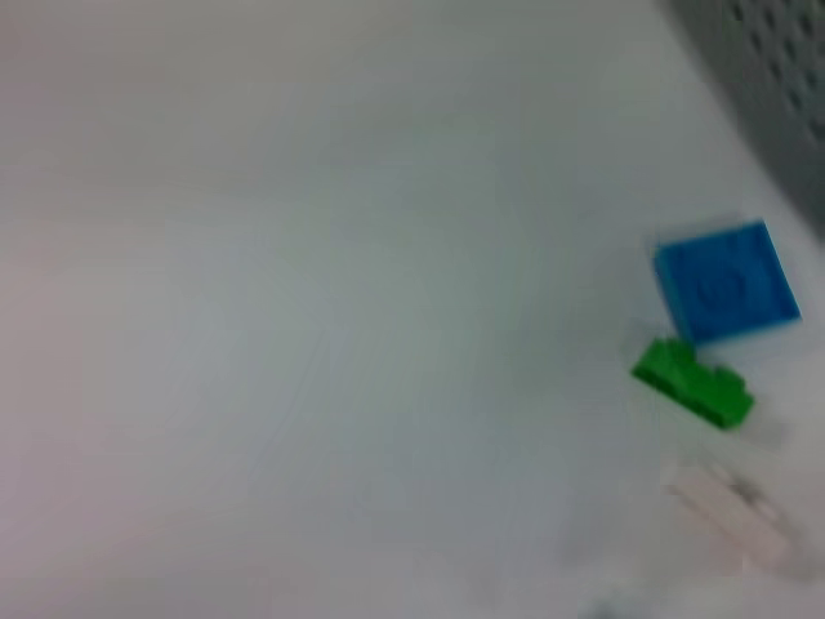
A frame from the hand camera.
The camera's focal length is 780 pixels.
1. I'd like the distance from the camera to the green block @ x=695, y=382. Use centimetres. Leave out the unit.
22.1
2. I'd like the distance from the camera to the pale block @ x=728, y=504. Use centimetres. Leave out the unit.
22.2
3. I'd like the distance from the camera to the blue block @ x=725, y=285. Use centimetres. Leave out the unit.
23.5
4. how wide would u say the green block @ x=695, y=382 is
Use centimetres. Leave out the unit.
1.4
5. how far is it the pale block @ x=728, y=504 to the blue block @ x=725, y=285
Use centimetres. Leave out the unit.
6.4
